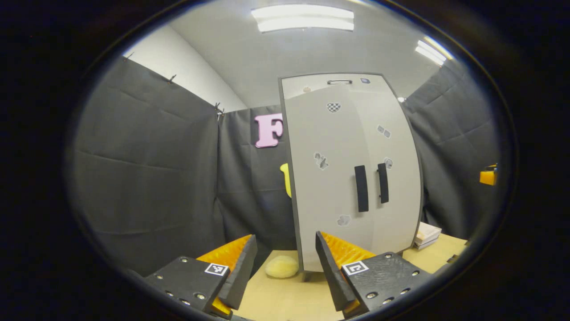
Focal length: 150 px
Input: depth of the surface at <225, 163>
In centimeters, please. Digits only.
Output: 106.5
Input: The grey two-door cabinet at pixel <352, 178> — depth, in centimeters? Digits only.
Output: 43.2
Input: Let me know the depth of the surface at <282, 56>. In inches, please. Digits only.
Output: 66.1
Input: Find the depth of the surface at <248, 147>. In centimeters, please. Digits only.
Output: 111.1
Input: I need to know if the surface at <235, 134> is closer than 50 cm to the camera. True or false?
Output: false
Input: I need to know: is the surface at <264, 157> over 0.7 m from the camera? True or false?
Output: true
